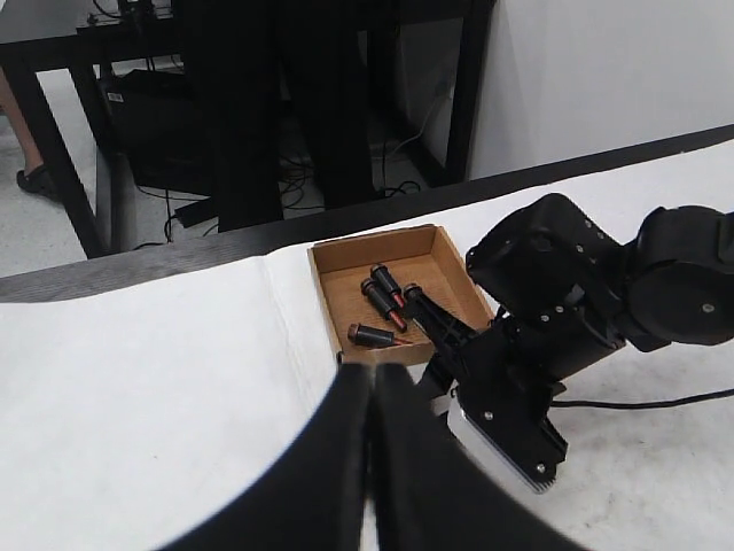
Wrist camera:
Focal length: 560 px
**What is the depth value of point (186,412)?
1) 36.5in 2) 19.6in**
2

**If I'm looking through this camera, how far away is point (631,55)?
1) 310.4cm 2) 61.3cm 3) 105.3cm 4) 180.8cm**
3

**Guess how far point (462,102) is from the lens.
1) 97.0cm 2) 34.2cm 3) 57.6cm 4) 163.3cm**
4

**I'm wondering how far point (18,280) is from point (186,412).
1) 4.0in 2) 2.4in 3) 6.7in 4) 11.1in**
4

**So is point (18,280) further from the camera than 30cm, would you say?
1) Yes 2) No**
1

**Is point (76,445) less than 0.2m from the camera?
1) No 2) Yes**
1

